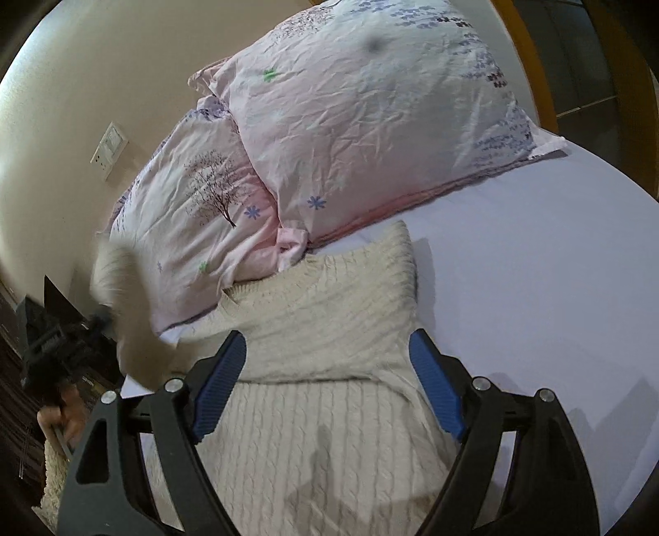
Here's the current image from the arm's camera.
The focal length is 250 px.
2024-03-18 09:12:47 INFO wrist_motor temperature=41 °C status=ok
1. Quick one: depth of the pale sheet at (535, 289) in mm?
155 millimetres
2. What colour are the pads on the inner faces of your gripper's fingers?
The pads are blue.
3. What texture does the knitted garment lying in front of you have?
Cable-knit, with vertical ridges
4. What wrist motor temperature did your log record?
The log recorded a wrist motor temperature of 41 °C.
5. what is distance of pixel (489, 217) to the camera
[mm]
236 millimetres
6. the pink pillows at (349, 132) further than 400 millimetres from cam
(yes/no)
no
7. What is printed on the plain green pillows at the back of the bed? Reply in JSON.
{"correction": "The pillows are not plain green; they are pale pink and white with printed designs.", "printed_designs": ["a bare tree", "small blue flowers"]}
